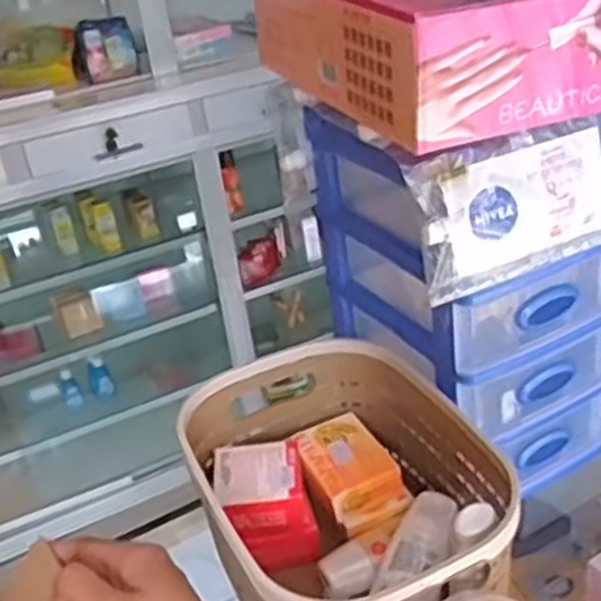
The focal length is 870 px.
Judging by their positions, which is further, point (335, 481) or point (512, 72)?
point (335, 481)

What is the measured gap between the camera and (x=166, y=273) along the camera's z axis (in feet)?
6.392

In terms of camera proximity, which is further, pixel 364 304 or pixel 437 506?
pixel 364 304

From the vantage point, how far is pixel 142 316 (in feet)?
6.477

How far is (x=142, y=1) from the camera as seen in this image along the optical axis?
1824mm

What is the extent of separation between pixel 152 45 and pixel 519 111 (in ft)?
4.988

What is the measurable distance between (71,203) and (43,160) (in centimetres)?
15.6

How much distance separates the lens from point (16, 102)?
1.743m

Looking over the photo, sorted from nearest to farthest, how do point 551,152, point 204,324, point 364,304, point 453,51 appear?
point 453,51, point 551,152, point 364,304, point 204,324

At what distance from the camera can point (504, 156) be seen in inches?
18.32

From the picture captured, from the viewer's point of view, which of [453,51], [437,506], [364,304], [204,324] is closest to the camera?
[453,51]

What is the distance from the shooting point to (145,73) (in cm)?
189.6

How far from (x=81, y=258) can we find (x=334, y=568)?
1.458 meters

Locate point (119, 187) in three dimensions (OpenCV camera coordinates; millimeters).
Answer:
(-405, -253, 1994)

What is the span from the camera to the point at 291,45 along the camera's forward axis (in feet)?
1.733

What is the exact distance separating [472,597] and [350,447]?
16.7 cm

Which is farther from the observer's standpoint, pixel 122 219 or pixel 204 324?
pixel 204 324

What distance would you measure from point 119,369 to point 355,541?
1.777 meters

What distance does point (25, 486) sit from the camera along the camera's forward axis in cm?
200.9

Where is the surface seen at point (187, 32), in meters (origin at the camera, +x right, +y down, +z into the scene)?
(-0.237, -0.568, 1.877)

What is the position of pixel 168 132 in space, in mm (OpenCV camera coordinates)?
(-267, -339, 1794)

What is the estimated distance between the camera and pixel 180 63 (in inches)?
73.69

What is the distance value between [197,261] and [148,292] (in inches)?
5.54
